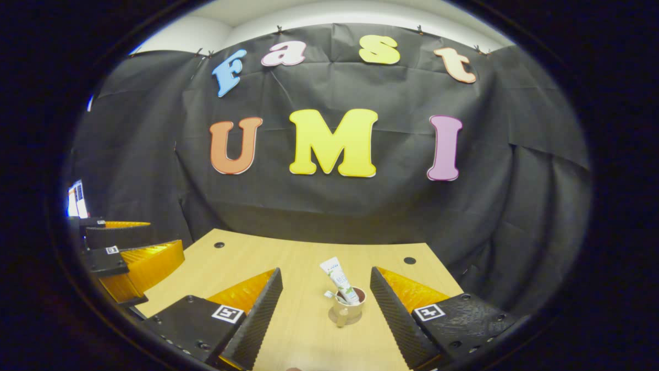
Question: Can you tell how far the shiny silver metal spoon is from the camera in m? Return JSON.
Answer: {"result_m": null}

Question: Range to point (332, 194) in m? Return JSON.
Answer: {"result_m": 0.727}

